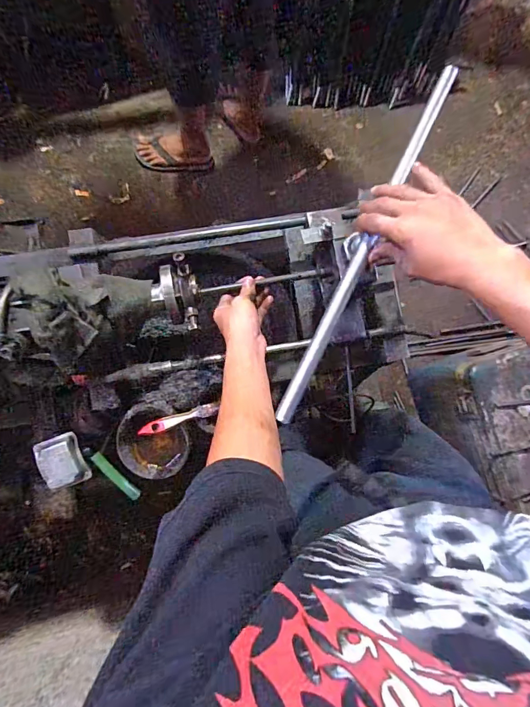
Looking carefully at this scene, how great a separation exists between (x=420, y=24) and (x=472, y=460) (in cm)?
133.3

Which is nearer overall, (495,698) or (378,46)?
(495,698)

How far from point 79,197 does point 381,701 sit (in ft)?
4.82

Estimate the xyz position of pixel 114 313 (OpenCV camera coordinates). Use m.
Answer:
(-0.217, -0.058, 0.576)

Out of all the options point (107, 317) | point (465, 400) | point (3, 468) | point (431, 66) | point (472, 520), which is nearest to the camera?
point (472, 520)

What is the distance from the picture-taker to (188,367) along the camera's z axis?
25.06 inches

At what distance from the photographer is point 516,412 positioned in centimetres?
101.8

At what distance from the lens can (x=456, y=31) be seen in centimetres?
127.8

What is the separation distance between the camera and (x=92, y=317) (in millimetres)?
557

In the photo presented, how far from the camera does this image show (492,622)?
250 mm

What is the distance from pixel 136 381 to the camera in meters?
0.63

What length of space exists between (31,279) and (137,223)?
93.6 cm

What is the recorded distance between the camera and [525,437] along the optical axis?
1.02 metres

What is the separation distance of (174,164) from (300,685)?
1.43 metres

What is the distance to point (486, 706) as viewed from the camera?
0.20 m

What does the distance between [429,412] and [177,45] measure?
140.8cm

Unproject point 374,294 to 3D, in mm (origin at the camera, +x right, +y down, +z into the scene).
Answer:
(185, -99, 673)

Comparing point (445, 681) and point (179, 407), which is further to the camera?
point (179, 407)

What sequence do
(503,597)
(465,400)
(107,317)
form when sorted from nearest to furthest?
(503,597)
(107,317)
(465,400)

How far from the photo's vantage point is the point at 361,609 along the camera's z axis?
260 millimetres

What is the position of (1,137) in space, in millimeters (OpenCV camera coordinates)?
(-836, -686, 1265)

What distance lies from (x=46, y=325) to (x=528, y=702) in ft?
1.86

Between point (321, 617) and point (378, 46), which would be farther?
point (378, 46)
